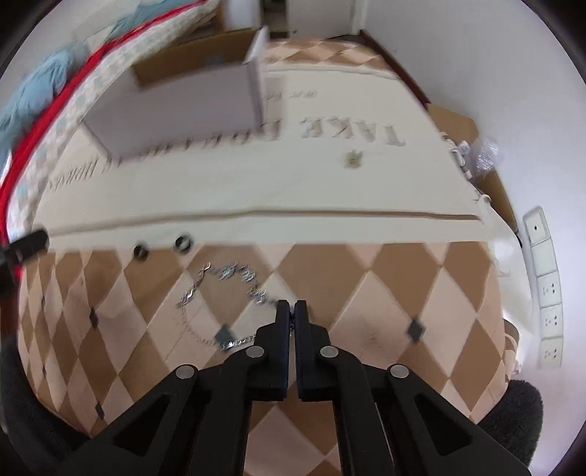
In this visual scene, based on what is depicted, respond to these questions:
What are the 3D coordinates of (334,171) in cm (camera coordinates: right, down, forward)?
(3.4, -6.0, 16.5)

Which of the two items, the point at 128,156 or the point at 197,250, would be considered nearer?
the point at 197,250

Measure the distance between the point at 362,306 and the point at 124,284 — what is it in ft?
0.56

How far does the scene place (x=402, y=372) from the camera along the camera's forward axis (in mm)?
64

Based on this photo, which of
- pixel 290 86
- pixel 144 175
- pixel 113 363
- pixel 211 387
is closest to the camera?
pixel 211 387

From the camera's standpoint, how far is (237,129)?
17.9cm

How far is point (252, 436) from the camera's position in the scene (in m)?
0.10

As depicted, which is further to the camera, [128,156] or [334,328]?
[128,156]

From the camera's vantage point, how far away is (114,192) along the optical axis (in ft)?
0.55

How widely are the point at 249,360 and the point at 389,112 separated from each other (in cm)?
25.3

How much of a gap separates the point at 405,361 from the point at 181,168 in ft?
0.74

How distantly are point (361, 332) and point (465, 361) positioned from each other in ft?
0.30

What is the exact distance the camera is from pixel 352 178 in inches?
6.38

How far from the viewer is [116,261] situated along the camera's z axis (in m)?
0.14

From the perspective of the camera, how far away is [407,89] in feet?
0.72

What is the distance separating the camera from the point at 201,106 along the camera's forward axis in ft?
0.48

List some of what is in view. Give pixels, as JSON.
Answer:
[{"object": "silver chain", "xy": [248, 274]}]

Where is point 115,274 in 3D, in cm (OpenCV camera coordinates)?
(-14.0, 2.1, 13.8)
